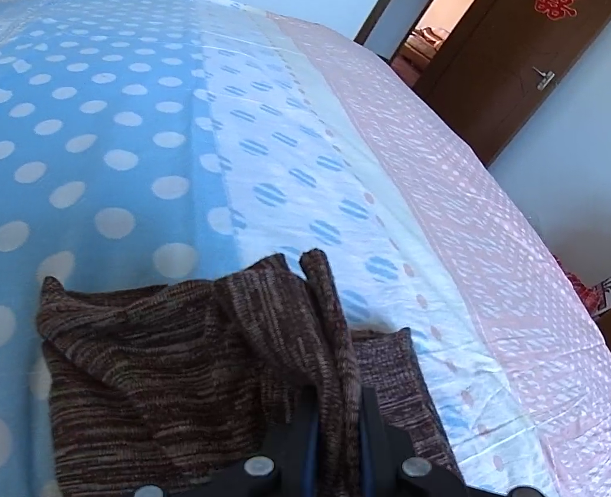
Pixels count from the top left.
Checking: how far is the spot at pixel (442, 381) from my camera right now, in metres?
Estimated at 0.258 m.
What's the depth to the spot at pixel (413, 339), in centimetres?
About 27.6 cm.
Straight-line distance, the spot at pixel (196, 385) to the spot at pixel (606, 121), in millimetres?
approx 2260 mm
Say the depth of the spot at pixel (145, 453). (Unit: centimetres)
Looks like 12.8 cm.
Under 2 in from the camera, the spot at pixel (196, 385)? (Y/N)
N
